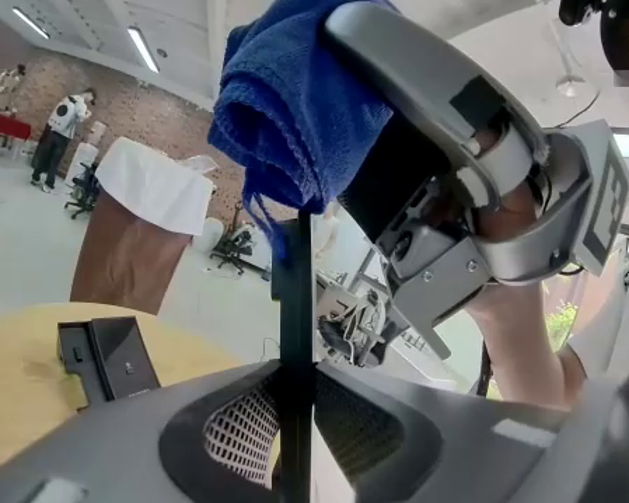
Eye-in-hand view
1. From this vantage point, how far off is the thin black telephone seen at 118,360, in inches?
around 7.5in
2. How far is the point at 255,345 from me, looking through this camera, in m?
around 1.894m
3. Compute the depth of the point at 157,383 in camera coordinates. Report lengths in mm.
around 217mm
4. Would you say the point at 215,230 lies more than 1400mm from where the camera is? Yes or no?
yes
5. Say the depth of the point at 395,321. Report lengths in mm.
around 1639mm
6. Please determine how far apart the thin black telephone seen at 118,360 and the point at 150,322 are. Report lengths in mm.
around 222mm
